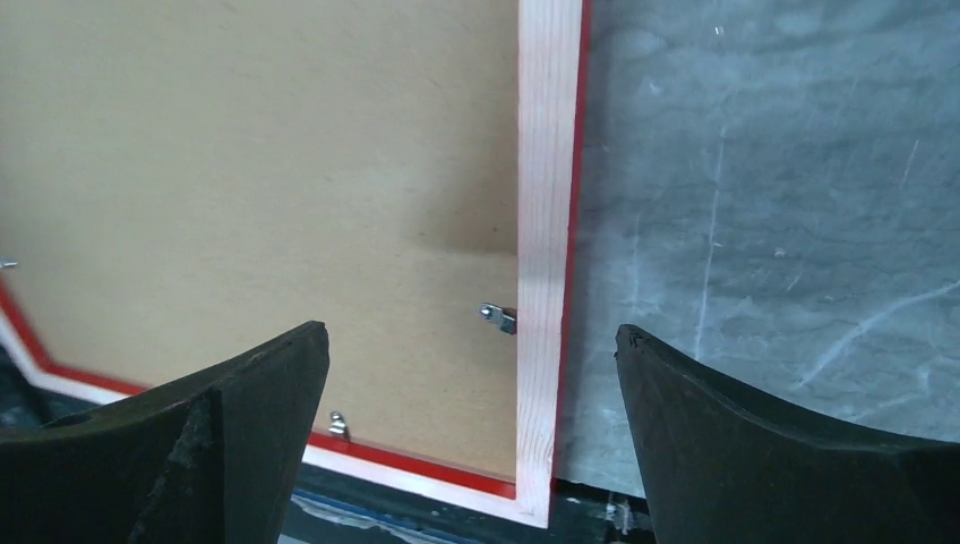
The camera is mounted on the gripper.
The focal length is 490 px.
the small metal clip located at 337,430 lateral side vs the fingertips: Left.
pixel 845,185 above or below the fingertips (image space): Above.
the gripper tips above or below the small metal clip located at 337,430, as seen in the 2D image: Above.
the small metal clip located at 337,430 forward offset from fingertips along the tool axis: 1.5 cm.
